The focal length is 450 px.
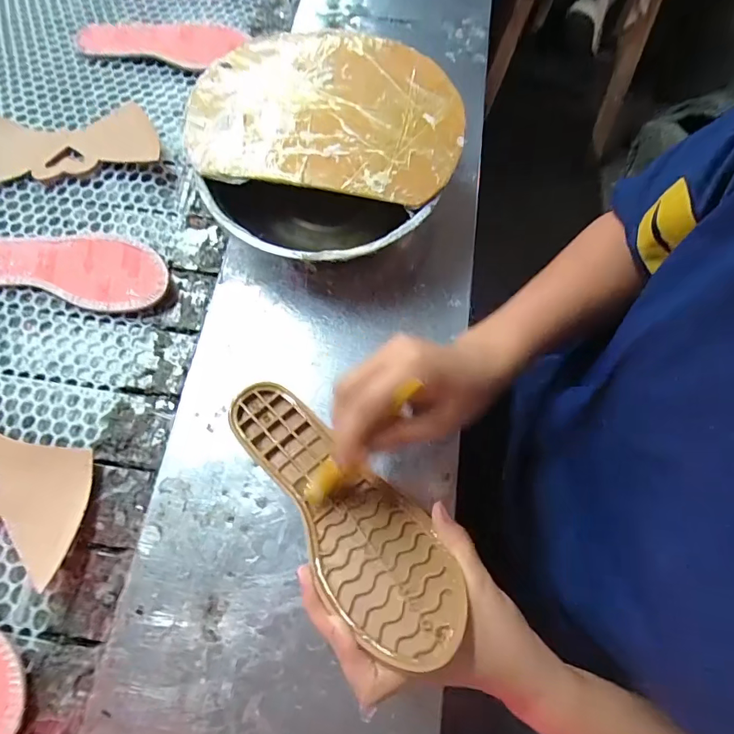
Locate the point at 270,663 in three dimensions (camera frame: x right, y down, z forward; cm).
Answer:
(-6.7, 20.6, 31.5)

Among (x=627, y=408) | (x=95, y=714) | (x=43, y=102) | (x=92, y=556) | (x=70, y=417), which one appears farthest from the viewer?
(x=43, y=102)

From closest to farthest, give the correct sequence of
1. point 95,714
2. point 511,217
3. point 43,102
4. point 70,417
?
point 95,714 < point 70,417 < point 43,102 < point 511,217

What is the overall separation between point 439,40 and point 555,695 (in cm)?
65.4

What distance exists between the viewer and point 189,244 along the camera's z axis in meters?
0.473

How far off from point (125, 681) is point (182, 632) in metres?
0.045

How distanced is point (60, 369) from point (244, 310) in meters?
0.177

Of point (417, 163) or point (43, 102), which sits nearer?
point (417, 163)

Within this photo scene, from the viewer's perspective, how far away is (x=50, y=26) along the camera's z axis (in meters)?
0.574

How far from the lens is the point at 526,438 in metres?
0.420

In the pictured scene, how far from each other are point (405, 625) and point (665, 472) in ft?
0.559

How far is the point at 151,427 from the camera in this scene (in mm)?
403

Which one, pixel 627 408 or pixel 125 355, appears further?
pixel 125 355

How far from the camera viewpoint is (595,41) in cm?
128.0

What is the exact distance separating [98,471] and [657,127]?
1.581 m

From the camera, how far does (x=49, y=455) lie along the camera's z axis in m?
0.380

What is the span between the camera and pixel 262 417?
0.368 metres

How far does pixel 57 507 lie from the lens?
1.193ft

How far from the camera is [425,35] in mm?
551

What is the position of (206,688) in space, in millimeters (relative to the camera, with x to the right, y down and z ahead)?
(-109, 219, 309)

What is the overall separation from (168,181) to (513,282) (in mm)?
1838

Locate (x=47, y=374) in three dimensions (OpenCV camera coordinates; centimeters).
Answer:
(-29.2, 0.7, 41.6)

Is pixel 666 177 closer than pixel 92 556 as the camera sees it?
Yes
